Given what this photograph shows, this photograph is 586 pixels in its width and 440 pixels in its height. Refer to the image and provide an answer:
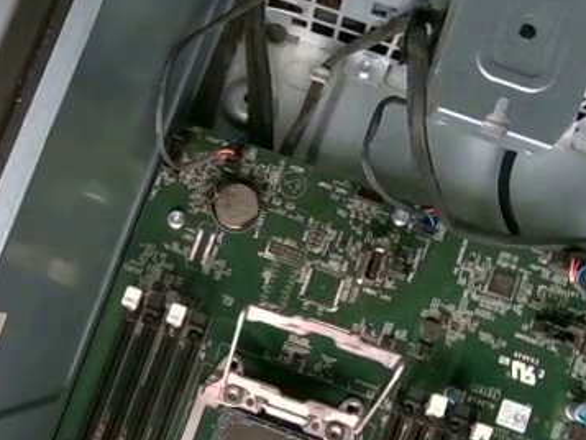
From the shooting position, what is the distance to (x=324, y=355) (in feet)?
0.941

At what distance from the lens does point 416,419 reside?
279 mm

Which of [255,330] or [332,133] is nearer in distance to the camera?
[255,330]

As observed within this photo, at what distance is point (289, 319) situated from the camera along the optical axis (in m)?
0.288

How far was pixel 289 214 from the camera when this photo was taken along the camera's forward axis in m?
0.297

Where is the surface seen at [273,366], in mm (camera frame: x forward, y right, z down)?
(284, -9, 65)

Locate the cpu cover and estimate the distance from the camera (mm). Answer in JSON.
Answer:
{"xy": [273, 393], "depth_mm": 271}

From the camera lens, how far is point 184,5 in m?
0.263

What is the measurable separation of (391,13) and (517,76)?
0.246 feet

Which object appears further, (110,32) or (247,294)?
(247,294)

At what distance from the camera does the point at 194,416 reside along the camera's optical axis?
27.8cm

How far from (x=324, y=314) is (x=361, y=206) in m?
0.052

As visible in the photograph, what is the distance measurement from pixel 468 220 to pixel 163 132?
0.145 meters

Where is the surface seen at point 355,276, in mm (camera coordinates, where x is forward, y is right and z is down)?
(293, 27, 26)

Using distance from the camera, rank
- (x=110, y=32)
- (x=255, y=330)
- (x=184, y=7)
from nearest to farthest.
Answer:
(x=110, y=32) → (x=184, y=7) → (x=255, y=330)

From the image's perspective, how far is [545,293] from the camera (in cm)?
29.6

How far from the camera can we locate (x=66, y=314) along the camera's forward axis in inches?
9.57

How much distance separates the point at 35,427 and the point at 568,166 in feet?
0.870
